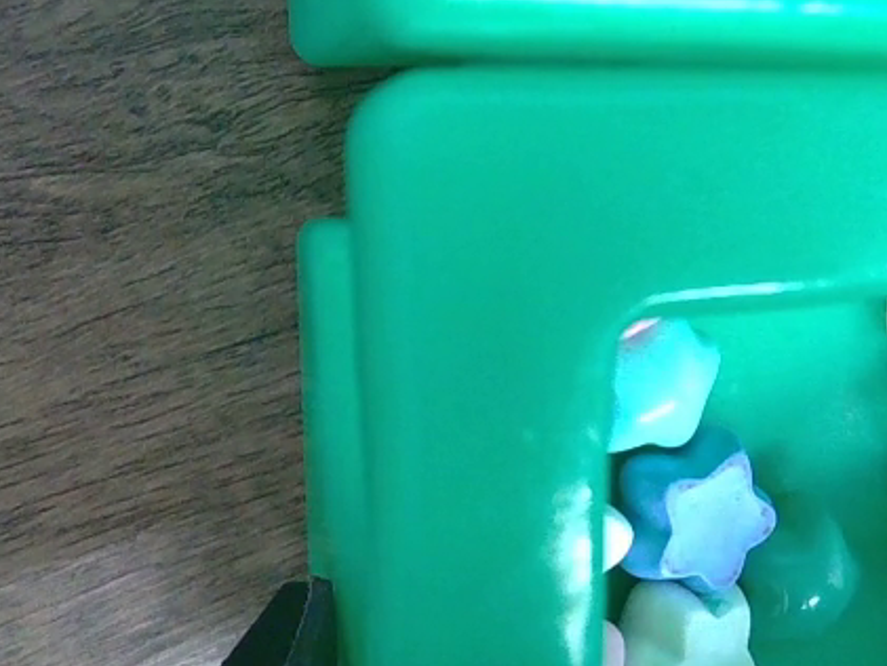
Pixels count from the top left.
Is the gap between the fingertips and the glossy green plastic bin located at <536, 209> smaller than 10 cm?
Yes.
